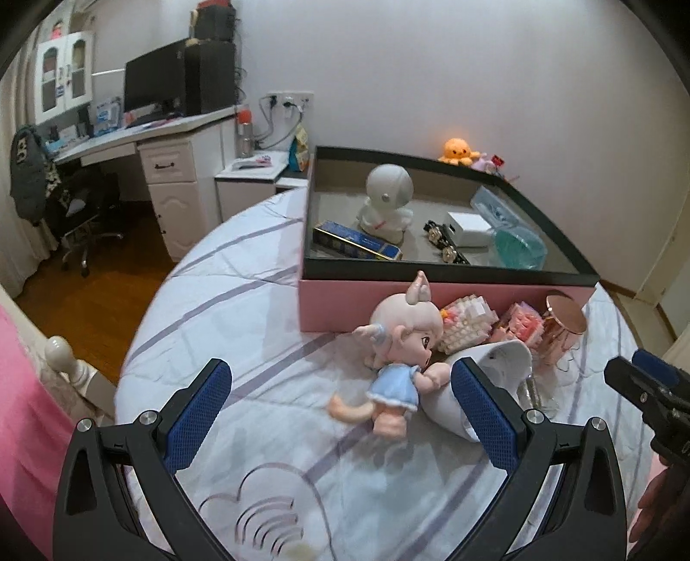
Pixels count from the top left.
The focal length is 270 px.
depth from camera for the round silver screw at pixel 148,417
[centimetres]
5.9 cm

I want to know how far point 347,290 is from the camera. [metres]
0.149 m

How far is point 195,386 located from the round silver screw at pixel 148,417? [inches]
0.9 in

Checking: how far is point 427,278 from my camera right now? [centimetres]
14.8 cm

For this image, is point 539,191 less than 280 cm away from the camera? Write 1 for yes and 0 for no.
1

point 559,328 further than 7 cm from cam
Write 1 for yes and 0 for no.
1

